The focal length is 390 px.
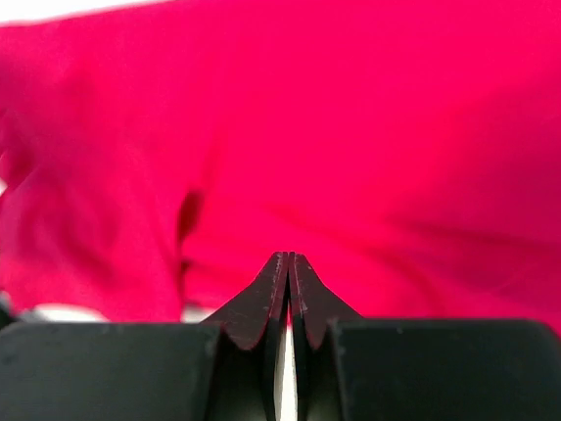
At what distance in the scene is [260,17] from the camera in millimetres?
207

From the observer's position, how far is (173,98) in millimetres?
241

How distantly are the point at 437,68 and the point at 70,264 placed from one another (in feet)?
0.946

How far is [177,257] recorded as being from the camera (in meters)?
0.261

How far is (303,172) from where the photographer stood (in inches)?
8.55

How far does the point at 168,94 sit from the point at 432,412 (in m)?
0.244

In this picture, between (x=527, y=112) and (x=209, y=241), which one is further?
(x=209, y=241)

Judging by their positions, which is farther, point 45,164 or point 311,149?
point 45,164

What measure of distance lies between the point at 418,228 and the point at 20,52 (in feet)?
1.008

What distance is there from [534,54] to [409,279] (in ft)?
0.393

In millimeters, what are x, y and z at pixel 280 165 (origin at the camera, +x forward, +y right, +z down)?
(222, 0, -26)

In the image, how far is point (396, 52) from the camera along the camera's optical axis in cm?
18.4

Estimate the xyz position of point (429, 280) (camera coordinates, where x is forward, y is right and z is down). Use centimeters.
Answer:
(20.1, 7.8, 3.7)

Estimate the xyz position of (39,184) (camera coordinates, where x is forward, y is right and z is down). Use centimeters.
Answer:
(30.2, -18.8, -2.0)

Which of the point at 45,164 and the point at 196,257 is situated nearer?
the point at 196,257

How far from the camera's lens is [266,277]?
11.3 centimetres

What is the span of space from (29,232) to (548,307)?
0.356 m

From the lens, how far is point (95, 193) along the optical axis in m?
0.283

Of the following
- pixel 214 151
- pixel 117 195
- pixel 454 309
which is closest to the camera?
pixel 454 309

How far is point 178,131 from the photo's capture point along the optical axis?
0.807 feet

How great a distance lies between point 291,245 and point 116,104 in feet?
0.503

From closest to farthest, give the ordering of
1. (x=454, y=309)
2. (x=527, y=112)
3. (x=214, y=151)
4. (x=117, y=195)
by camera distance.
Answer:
(x=527, y=112) < (x=454, y=309) < (x=214, y=151) < (x=117, y=195)

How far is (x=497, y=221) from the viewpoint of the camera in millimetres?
180
